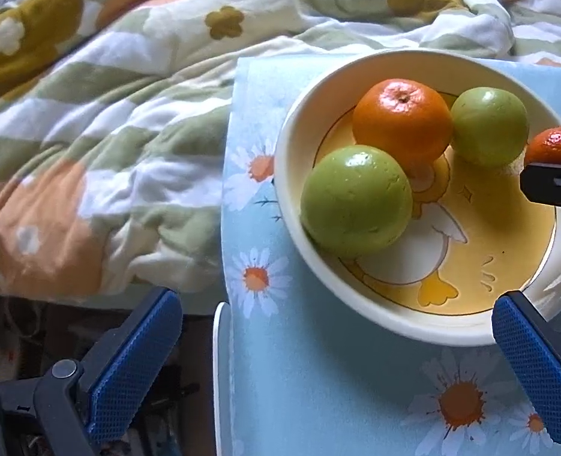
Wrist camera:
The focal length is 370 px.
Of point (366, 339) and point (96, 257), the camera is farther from point (96, 257).
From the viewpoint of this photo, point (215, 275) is 0.411 m away.
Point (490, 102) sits 0.176 m from the camera.
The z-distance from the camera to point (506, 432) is 0.151 m.
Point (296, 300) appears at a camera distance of 0.197 m.
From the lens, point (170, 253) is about 0.410 m away.
